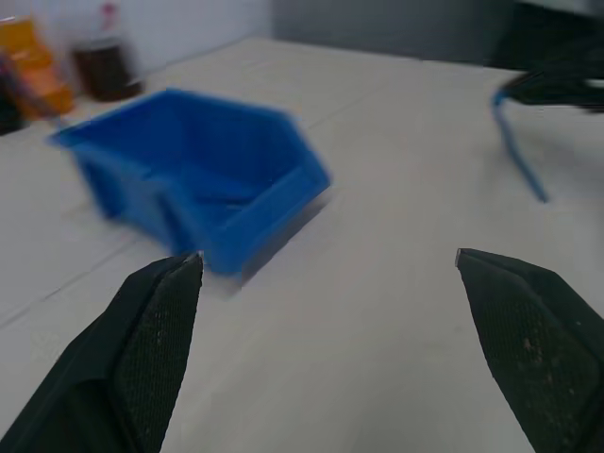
1. From where this photo was taken, how far away is the surface at (142,277) in cm?
7.8 centimeters
2. farther from camera: the surface at (278,259) or the surface at (494,336)?
The surface at (278,259)
3. Estimate the distance between the camera and the surface at (329,213). (Unit: cm)
31.6 centimeters
4. Camera distance of the surface at (140,258) in cm?
28.8 centimeters
5. Tell which is farther away: the surface at (545,391) or the surface at (90,166).
The surface at (90,166)
